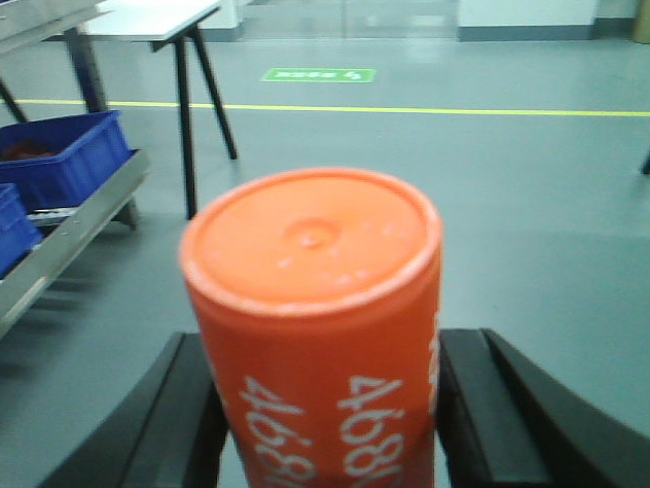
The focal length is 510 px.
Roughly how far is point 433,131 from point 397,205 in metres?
2.623

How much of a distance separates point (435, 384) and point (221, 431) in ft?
0.139

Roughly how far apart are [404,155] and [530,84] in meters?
1.210

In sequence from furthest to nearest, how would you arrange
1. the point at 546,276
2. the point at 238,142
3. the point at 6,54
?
the point at 238,142 > the point at 546,276 > the point at 6,54

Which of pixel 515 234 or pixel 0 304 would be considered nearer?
pixel 0 304

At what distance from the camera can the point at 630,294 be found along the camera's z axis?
154.2 centimetres

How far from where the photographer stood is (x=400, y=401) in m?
0.086

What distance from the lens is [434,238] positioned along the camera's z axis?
0.275ft

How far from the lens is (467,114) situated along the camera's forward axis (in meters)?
2.742

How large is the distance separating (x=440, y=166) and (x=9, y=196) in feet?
5.425

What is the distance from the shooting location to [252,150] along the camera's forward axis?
254.6cm

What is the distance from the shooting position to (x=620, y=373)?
1.314m

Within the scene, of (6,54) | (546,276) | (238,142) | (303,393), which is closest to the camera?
(303,393)

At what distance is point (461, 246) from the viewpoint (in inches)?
70.45

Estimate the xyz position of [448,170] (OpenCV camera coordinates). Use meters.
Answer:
(0.550, -0.327, 2.248)

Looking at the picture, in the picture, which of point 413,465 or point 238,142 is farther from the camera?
point 238,142

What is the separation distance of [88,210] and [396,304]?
1.671 metres

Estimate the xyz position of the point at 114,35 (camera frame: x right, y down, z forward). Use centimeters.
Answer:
(-68.4, -67.9, 165.1)

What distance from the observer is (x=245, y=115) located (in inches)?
115.99

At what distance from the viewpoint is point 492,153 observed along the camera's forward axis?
235.2 centimetres

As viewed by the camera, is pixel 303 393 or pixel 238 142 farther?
pixel 238 142

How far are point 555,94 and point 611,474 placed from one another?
127.34 inches

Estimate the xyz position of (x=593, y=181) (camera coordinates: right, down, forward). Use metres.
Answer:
(1.099, -0.256, 2.089)
